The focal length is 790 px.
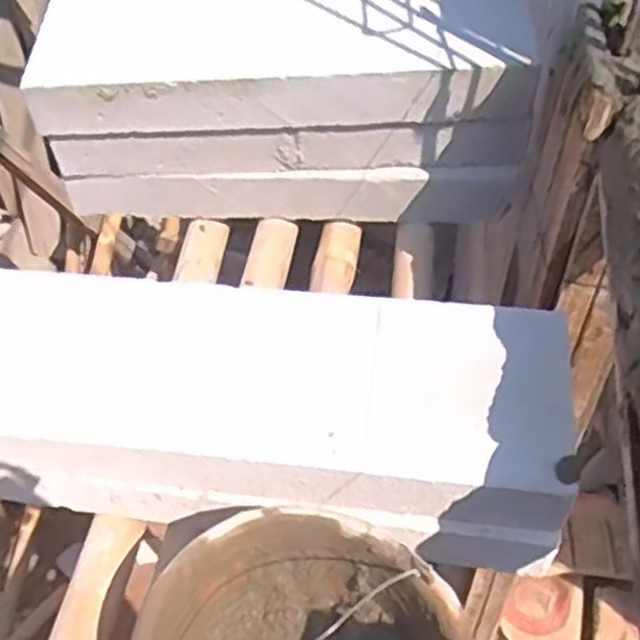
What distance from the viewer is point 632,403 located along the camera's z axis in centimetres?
56.1

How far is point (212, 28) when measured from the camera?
3.144 feet

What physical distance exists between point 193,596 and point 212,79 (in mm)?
570

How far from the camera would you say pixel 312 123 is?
95.2 centimetres

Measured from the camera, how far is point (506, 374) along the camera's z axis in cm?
72.7

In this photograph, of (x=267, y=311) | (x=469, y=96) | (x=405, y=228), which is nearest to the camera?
(x=267, y=311)

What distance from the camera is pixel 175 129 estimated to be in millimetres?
963

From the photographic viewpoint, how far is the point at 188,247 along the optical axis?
104.2cm

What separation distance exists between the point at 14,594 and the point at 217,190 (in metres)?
2.06

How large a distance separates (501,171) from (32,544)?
2157mm

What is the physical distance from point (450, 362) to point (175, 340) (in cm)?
26.4

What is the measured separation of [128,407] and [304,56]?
45.4cm

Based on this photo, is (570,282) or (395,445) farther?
(570,282)

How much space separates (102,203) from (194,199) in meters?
0.13

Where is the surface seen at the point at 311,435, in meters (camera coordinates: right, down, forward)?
(-0.008, 0.102, 0.696)

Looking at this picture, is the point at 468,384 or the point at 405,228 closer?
the point at 468,384

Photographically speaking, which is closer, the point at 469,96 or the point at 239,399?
the point at 239,399

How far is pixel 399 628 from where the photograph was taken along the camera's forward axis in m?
0.64

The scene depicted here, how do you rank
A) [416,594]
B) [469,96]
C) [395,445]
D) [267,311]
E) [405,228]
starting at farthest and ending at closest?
1. [405,228]
2. [469,96]
3. [267,311]
4. [395,445]
5. [416,594]

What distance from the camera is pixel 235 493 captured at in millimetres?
735

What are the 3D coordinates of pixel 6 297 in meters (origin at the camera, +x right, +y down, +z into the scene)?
(-0.318, -0.023, 0.787)

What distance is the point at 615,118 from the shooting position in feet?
2.29

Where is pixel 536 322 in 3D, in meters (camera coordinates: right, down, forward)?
(0.200, 0.003, 0.752)
